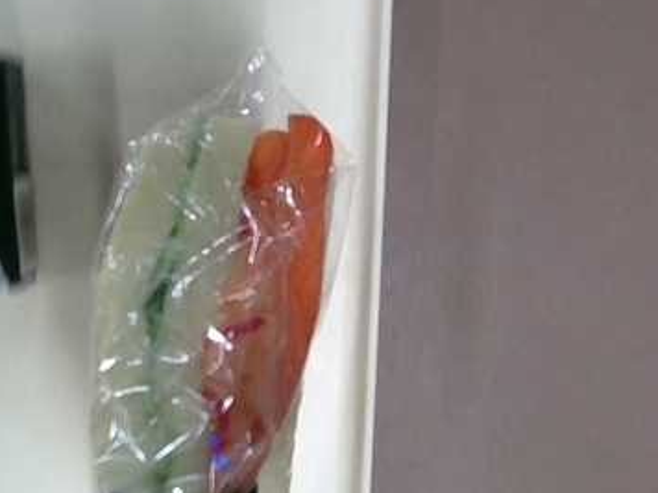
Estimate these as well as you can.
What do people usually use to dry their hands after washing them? A towel.
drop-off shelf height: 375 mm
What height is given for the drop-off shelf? The drop-off shelf height is 375 mm.
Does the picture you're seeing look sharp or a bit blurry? A bit blurry and grainy.
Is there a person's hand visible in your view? No, there isn't.
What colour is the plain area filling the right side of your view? It is a greyish, slightly purplish brown.
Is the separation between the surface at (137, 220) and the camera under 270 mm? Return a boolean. true
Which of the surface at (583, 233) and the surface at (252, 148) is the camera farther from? the surface at (583, 233)
